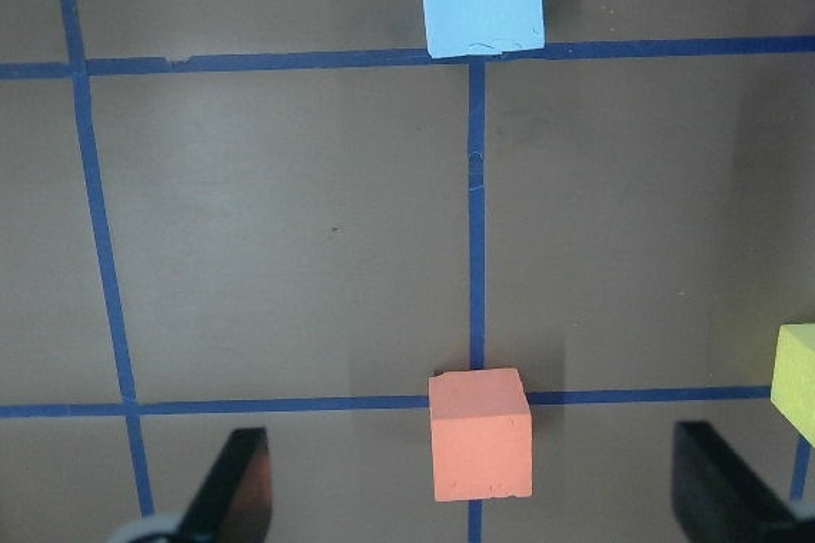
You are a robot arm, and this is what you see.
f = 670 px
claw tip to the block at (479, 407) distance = 26cm
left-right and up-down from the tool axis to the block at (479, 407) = right: 3cm, down: 10cm
